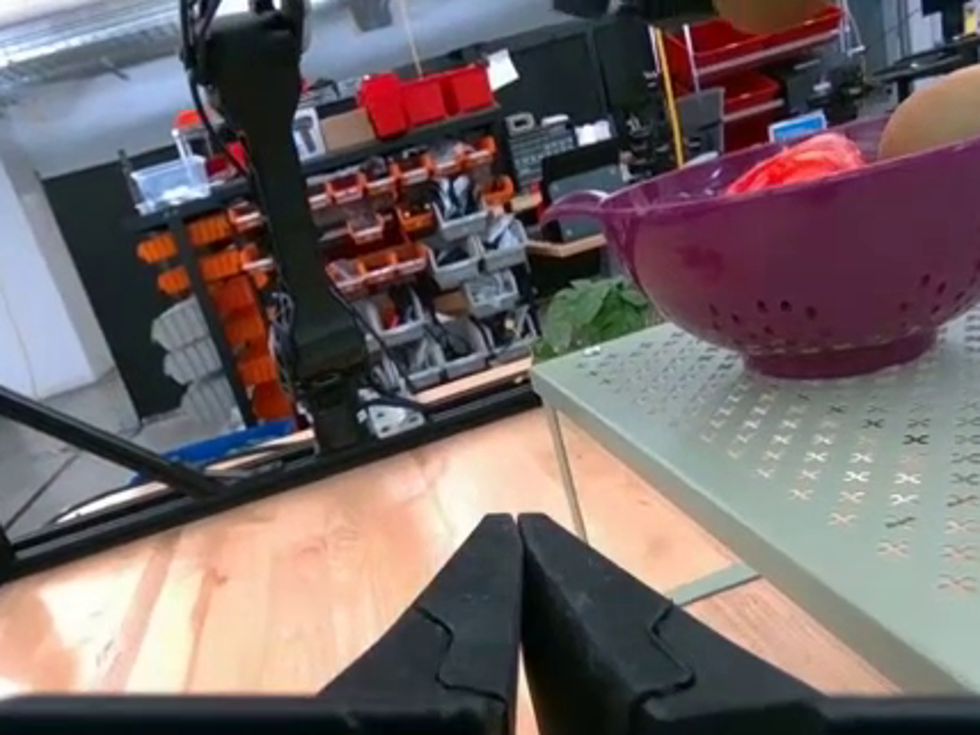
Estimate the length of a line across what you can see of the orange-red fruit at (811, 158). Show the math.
Actual size ≈ 4.0 cm
Edge pixels: (733, 181), (854, 146)
Size in pixels = sqrt((854 - 733)^2 + (181 - 146)^2) = 126 px
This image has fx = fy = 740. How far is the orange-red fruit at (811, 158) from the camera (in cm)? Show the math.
Distance from the camera = focal length * actual size / size in pixels = 740 * 4.0 / 126 = 23.5 cm
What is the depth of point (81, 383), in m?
4.798
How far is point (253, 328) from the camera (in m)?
2.666
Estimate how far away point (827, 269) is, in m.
0.209
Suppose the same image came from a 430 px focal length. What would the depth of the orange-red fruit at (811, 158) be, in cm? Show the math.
Distance from the camera = focal length * actual size / size in pixels = 430 * 4.0 / 126 = 13.7 cm
